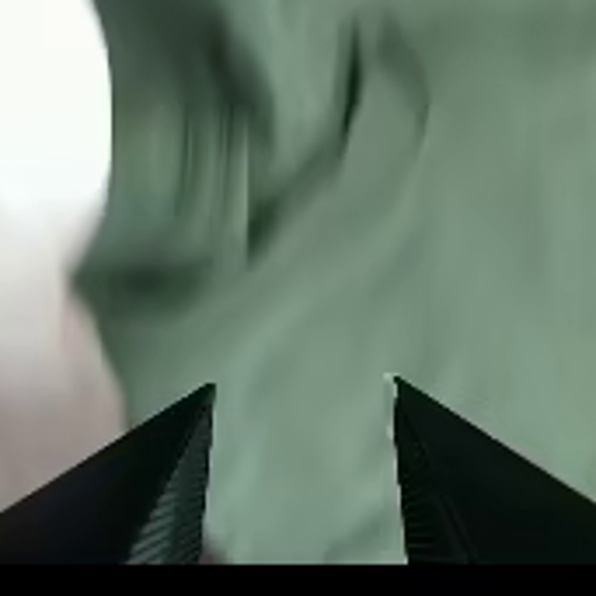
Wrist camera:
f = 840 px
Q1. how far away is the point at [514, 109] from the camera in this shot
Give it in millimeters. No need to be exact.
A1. 264 mm

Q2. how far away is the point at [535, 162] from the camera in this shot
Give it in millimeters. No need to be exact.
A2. 276 mm

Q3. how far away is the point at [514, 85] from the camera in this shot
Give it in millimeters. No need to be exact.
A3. 259 mm

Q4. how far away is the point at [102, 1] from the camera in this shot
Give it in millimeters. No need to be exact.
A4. 205 mm

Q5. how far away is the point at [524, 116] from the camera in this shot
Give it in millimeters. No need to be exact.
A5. 266 mm

